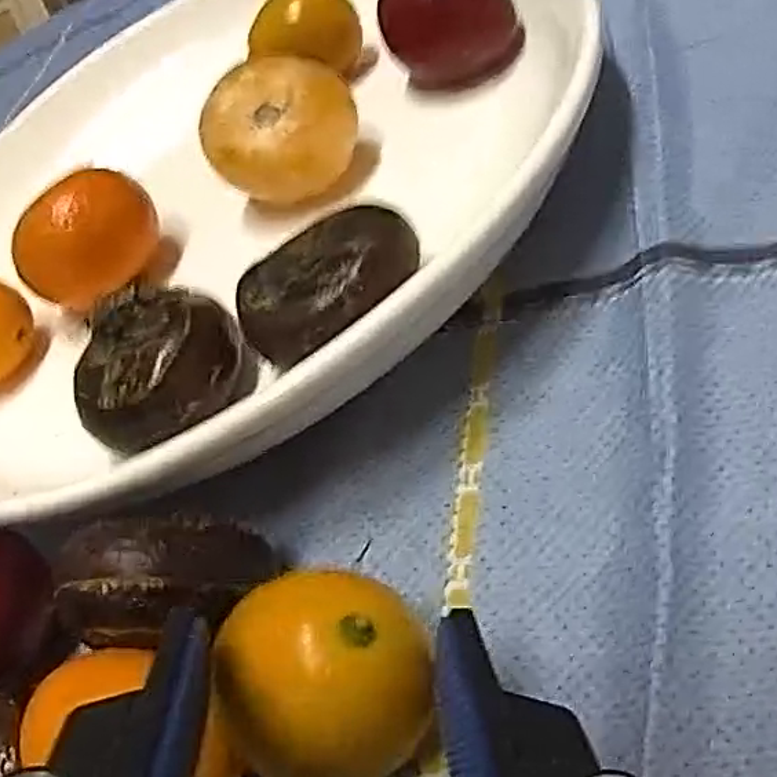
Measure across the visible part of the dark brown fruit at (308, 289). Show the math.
Actual span ~ 4.1 cm
Edges: (245, 335), (406, 221)
Apparent span = sqrt((406 - 245)**2 + (335 - 221)**2) = 197 px
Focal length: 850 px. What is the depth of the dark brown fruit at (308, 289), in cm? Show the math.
Depth = focal length * actual span / apparent span = 850 * 4.1 / 197 = 17.7 cm
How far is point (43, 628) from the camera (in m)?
0.179
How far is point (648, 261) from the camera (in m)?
0.171
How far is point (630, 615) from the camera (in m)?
0.132
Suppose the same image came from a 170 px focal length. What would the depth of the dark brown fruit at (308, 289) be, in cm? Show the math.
Depth = focal length * actual span / apparent span = 170 * 4.1 / 197 = 3.5 cm
